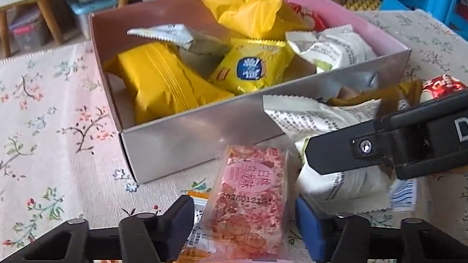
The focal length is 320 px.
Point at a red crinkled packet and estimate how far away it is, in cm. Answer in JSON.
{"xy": [245, 214], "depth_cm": 14.0}
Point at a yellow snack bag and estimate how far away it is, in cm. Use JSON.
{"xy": [254, 15], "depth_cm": 28.6}
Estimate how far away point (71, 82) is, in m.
0.265
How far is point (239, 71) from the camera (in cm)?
24.4
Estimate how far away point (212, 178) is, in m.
0.200
